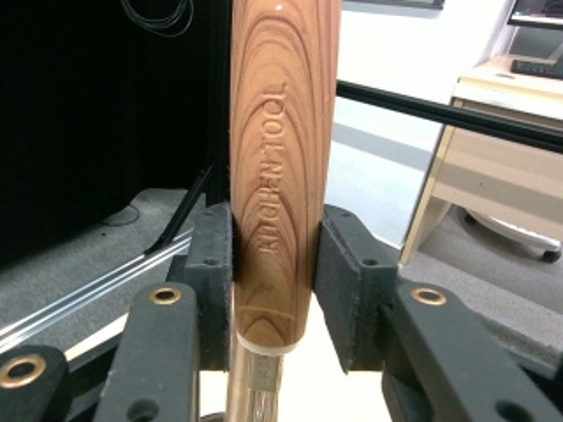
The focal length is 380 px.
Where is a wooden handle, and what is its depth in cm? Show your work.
Position in the image: (278, 176)
Endpoints: (231, 173), (324, 178)
Apparent size = sqrt((324 - 231)^2 + (178 - 173)^2) = 93 px
Real size: about 2.3 cm
Distance from the camera = focal length * real size / apparent size = 380 * 2.3 / 93 = 9.4 cm
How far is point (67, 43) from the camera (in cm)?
114.2
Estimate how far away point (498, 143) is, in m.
1.159
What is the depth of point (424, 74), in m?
1.194
